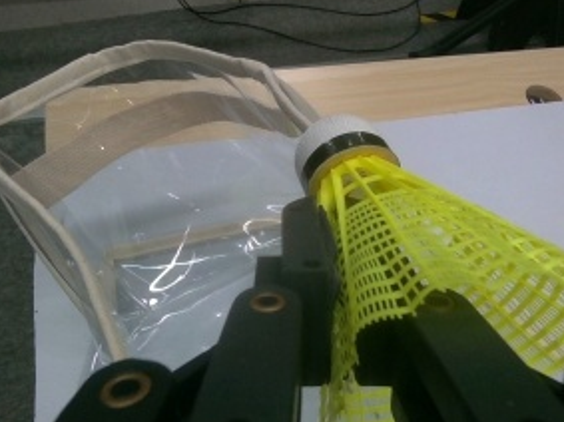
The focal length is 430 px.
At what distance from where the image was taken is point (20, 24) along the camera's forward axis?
4.431 ft

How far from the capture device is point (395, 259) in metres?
0.081

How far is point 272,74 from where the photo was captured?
0.181 metres

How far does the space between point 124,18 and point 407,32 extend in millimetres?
1009

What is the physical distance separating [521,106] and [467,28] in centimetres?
119.8

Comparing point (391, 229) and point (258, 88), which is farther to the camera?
point (258, 88)

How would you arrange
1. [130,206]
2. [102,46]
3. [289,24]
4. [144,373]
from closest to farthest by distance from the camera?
[144,373] → [130,206] → [102,46] → [289,24]

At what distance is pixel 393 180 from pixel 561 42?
5.432 feet

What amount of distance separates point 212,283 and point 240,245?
0.037 m

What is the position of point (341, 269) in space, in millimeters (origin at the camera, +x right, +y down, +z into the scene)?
(12, 12, 88)

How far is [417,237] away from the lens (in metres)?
0.087

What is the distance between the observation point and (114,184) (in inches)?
13.84

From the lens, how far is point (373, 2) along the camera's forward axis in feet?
5.453

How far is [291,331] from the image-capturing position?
0.066 meters

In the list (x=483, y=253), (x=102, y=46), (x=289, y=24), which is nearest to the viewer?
(x=483, y=253)

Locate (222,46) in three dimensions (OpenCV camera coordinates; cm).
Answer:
(-19.8, -54.4, 142.7)

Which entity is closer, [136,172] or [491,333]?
[491,333]

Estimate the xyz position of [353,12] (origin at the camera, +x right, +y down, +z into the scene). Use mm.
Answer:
(271, -748, 1617)

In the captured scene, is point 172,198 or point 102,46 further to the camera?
point 102,46

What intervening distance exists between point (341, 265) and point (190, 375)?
0.037 m

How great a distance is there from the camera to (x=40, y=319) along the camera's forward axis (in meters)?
0.298

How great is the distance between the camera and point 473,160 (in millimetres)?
422
